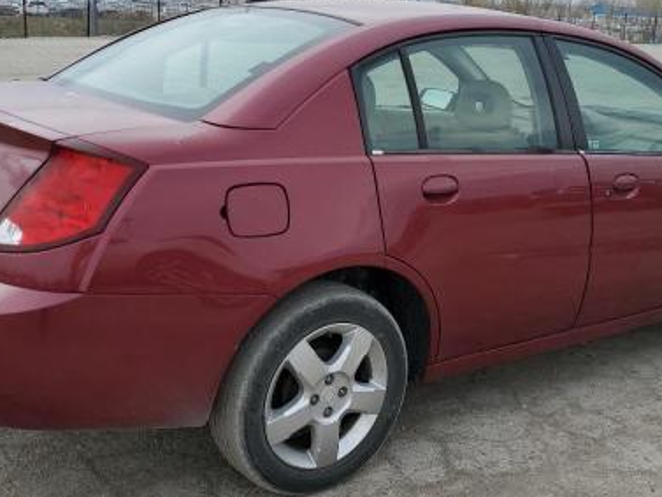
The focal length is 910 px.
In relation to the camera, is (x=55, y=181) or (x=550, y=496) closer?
(x=55, y=181)

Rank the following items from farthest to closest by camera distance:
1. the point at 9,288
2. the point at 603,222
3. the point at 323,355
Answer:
the point at 603,222, the point at 323,355, the point at 9,288

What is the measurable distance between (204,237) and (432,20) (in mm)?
1264

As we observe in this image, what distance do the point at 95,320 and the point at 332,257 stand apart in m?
0.71

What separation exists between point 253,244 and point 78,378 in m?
0.58

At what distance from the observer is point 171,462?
3.13 m

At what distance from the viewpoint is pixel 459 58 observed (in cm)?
324

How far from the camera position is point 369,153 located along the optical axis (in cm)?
287

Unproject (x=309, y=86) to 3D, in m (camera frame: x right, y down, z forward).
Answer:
(-0.06, -0.50, 2.80)

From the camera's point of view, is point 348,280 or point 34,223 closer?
point 34,223

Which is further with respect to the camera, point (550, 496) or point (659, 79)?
point (659, 79)

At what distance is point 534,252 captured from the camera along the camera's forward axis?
128 inches

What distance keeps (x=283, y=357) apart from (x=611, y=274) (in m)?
1.53

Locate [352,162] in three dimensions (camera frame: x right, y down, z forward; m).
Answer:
(0.07, -0.27, 2.81)

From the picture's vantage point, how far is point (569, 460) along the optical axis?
3.20m

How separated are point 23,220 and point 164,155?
1.32 ft

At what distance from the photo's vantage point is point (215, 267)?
8.32 ft

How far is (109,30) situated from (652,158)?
44064 millimetres

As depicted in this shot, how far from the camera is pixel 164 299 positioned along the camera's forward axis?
2.49m

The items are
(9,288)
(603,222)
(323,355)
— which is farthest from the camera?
(603,222)

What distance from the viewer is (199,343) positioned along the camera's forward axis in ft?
8.47

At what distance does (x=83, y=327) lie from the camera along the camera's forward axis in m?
2.42

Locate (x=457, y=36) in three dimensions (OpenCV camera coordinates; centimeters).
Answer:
(46, -77, 325)
